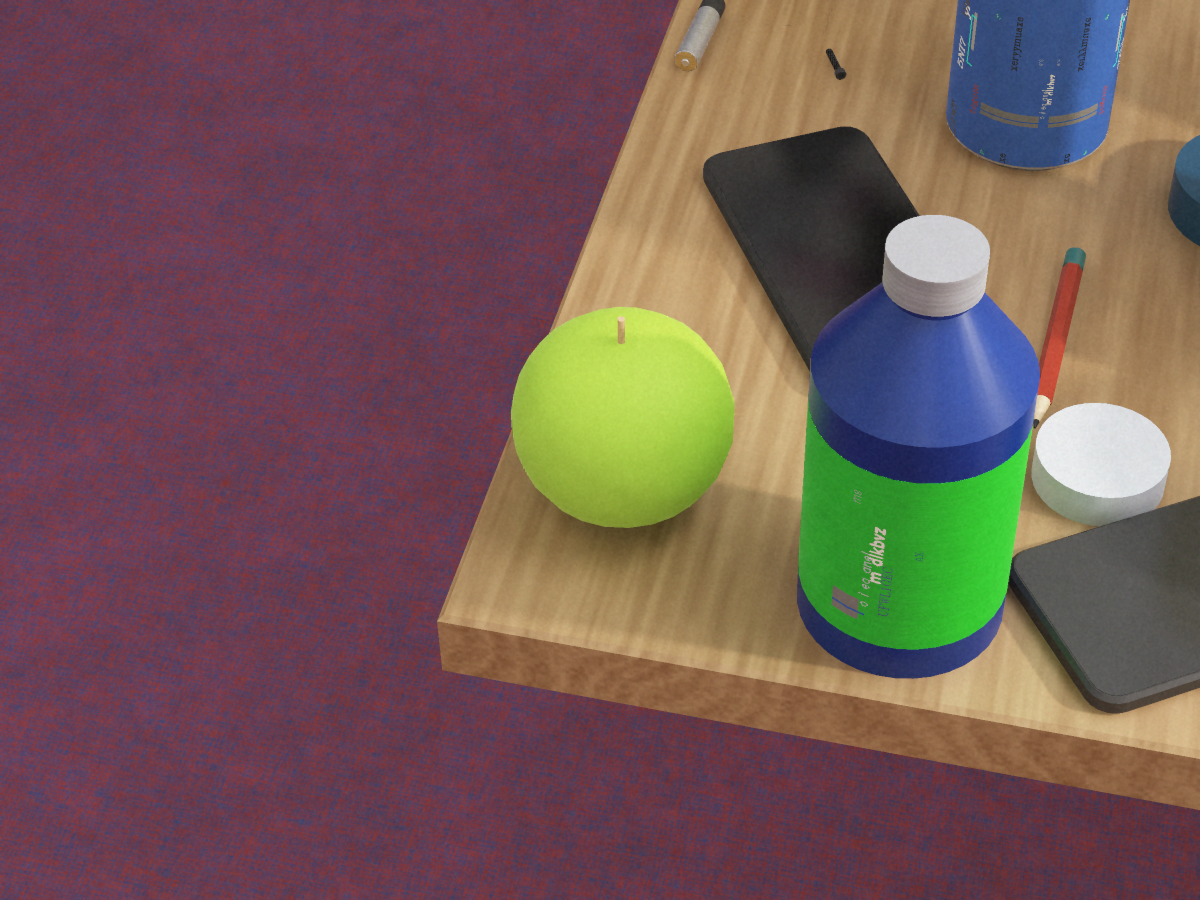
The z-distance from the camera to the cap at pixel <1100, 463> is eighty centimetres.
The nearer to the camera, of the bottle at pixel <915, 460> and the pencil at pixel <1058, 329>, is the bottle.
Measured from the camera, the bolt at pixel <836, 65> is ninety-nine centimetres away.
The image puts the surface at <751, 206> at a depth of ninety-one centimetres.
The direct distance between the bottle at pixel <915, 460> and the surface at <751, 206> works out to twenty-five centimetres.
